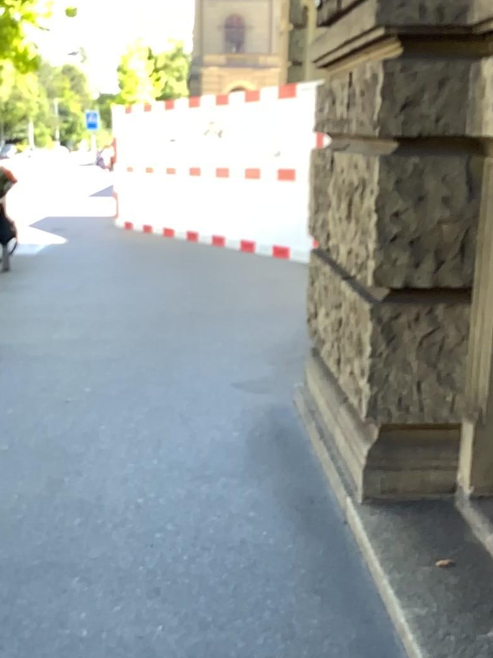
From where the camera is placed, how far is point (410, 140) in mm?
3481

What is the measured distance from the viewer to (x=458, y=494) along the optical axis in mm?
3586

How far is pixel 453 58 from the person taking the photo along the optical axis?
11.1 ft

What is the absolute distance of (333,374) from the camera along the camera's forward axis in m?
4.62

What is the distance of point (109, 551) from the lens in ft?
11.5

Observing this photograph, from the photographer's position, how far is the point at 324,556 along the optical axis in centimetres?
345

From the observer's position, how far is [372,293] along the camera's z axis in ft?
11.8

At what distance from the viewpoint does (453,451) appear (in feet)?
12.2
